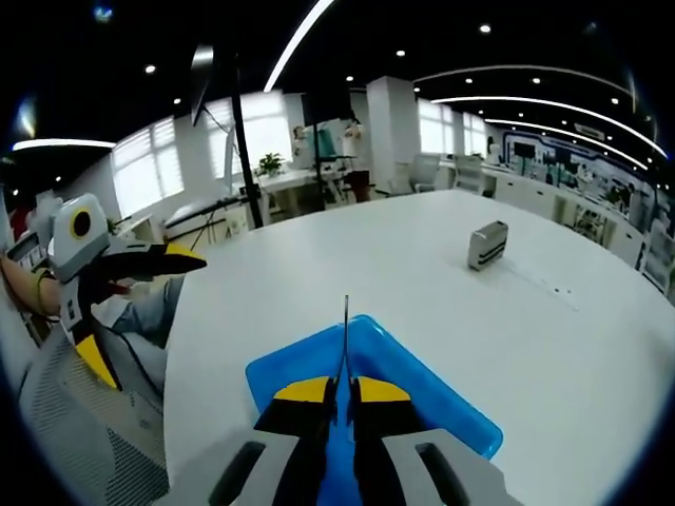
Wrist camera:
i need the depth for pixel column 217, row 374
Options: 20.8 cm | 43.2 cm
20.8 cm
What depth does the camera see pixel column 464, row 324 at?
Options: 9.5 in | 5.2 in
9.5 in
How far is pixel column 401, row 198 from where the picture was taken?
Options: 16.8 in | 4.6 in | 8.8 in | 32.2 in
32.2 in
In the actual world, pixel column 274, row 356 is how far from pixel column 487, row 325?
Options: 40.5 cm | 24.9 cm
24.9 cm
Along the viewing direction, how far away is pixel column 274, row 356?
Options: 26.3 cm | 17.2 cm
17.2 cm
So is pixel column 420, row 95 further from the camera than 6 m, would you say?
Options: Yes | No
No
